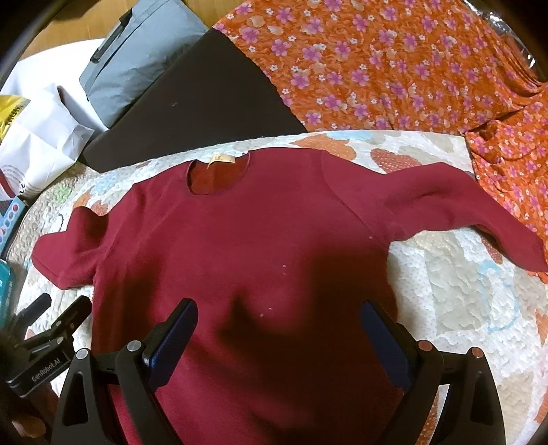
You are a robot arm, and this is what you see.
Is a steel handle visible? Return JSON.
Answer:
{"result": false}
In terms of distance from the camera, does the point at (333, 161) exceed the red shirt seen at (247, 247)? Return JSON.
Answer:
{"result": true}
At which pixel can you see the collar tag, and how far away, in centimetres? Return JSON.
Answer:
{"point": [220, 157], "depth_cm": 29.5}
Please report how much more distance separates the camera from the point at (109, 257) than from the point at (393, 195). I need it in centimetres. Return JSON.
Answer:
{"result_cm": 3.5}
